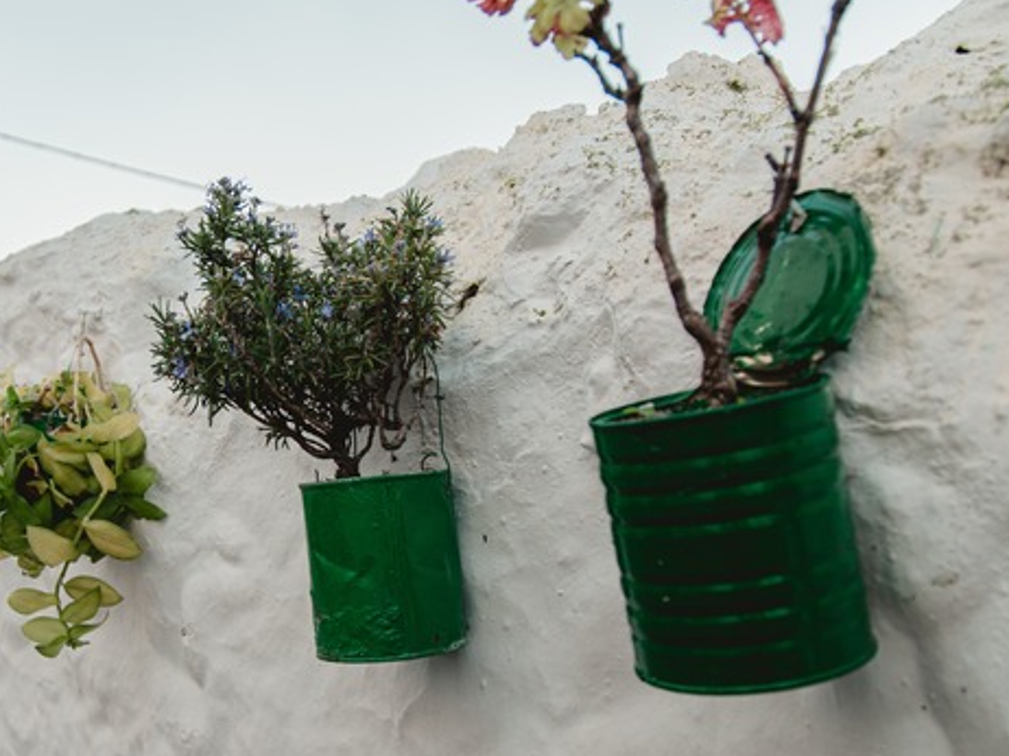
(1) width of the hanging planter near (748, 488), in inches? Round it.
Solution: The real-world width of the hanging planter near (748, 488) is close to 6 inches.
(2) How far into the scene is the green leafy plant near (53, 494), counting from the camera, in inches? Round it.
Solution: The distance from the camera to the green leafy plant near (53, 494) is 59 inches.
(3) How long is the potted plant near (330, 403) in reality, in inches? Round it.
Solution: The overall length of the potted plant near (330, 403) works out to 15 inches.
